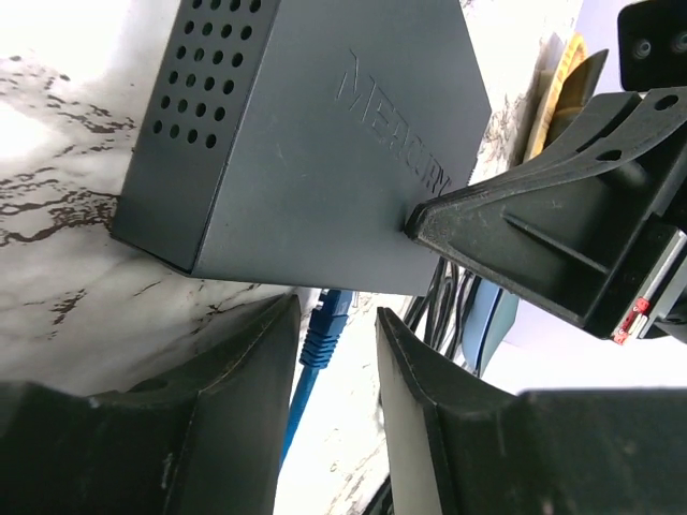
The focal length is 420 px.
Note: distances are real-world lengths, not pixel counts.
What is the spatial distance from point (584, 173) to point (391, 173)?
79mm

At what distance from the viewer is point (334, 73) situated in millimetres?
90

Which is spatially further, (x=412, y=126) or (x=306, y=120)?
(x=412, y=126)

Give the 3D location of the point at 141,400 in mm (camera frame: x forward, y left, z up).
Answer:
(69, 34, -23)

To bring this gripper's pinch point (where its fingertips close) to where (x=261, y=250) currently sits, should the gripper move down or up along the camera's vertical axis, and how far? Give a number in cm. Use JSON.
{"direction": "up", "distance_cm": 2.1}

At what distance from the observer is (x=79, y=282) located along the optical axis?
83 millimetres

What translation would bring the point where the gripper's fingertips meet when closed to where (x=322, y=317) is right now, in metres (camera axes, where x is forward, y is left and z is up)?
(0.001, 0.002, -0.001)

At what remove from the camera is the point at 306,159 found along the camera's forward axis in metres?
0.091

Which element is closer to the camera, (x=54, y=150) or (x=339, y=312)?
(x=54, y=150)

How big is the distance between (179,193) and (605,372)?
0.750 meters

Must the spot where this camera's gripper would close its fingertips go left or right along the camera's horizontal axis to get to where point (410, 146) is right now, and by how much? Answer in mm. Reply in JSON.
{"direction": "right", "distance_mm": 27}

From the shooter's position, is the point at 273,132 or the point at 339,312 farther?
the point at 339,312

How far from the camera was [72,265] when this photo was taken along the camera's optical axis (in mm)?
80

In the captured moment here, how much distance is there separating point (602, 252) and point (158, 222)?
0.538 feet

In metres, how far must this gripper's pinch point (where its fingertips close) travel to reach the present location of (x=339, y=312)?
0.005

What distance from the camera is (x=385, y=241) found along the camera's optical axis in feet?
0.472

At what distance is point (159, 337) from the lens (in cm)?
10.5

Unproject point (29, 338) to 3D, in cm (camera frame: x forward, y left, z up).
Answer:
(7.8, 5.9, -1.4)

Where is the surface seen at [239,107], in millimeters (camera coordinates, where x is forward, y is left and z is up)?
(72, 18, 27)

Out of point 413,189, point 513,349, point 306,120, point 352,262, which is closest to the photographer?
point 306,120

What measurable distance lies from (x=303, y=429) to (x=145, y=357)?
0.115 metres

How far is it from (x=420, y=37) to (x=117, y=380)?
0.120m

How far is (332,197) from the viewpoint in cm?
10.5

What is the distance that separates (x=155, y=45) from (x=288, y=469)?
0.184 metres

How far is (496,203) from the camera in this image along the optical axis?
0.154 metres

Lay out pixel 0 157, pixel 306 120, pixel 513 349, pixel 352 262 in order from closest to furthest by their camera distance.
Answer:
1. pixel 0 157
2. pixel 306 120
3. pixel 352 262
4. pixel 513 349

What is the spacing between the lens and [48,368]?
0.083 meters
